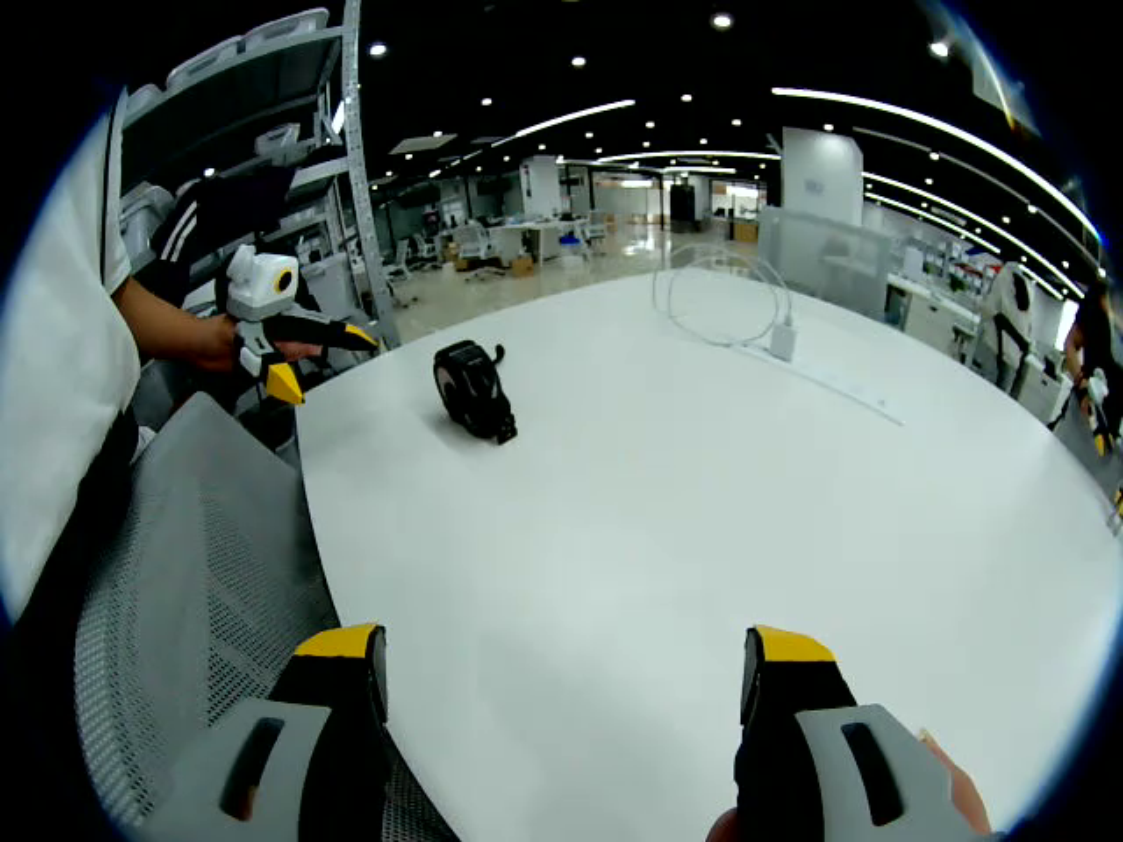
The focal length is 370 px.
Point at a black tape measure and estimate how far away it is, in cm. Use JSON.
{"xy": [465, 376], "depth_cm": 33.4}
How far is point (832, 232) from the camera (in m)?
0.79
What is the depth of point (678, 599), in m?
0.21
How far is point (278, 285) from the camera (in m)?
0.27
